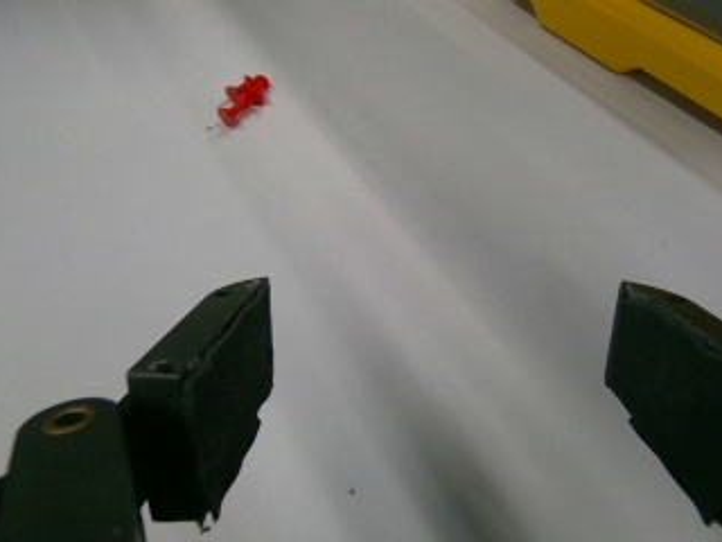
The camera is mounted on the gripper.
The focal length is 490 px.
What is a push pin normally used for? Fastening paper to a board
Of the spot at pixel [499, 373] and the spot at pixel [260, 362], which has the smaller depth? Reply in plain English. The spot at pixel [260, 362], by the look of it.
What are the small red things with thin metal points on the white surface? Red push pins
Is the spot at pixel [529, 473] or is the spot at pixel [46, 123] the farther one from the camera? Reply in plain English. It would be the spot at pixel [46, 123].
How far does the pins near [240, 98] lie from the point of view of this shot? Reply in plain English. The pins near [240, 98] sits about 9.0 inches away.
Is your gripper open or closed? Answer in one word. Open
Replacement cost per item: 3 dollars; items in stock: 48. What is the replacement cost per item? The replacement cost is 3 dollars per item.
